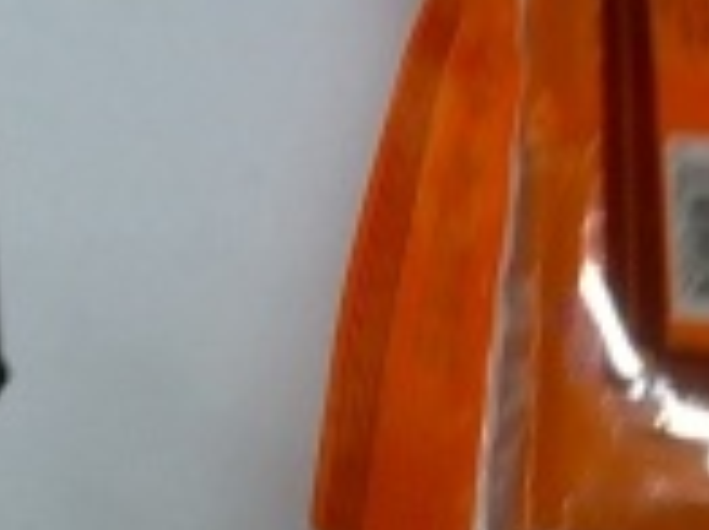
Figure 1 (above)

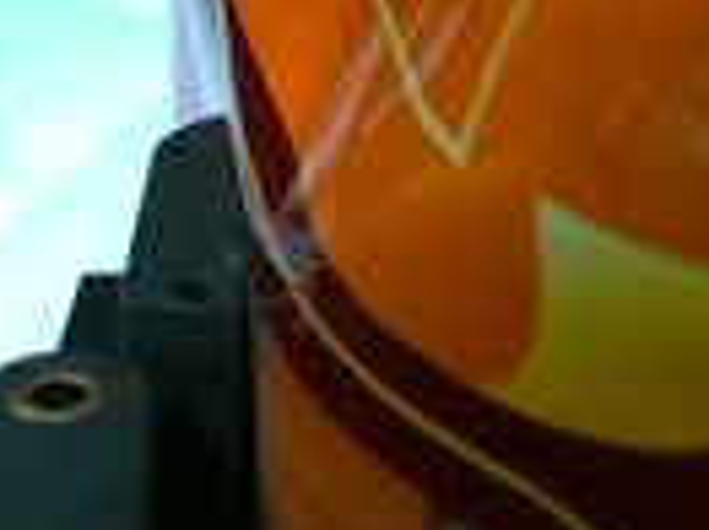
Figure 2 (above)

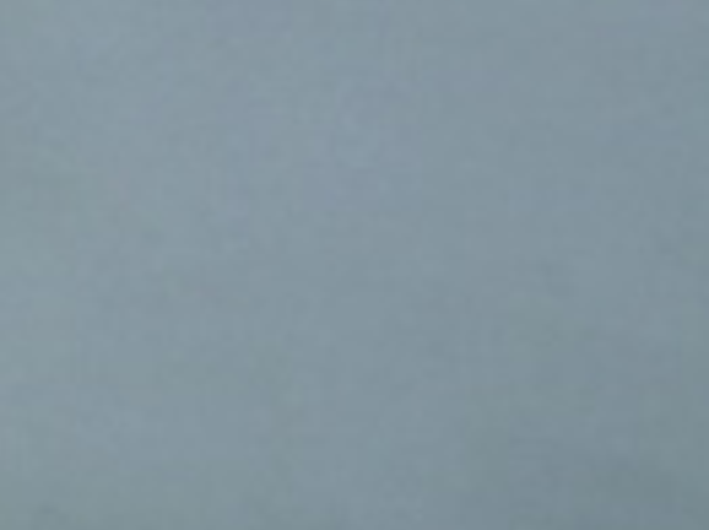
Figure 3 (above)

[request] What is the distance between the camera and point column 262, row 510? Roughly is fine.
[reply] 0.19 m from the camera.
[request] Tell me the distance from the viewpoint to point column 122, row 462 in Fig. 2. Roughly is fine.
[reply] Roughly 0.07 m.
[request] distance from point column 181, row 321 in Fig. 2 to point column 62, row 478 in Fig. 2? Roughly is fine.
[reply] ~0.02 m
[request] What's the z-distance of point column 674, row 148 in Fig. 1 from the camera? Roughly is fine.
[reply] About 0.18 m from the camera.
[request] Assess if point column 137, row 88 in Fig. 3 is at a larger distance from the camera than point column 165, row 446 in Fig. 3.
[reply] Yes
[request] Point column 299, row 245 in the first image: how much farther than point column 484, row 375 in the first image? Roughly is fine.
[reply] About 0.04 m.
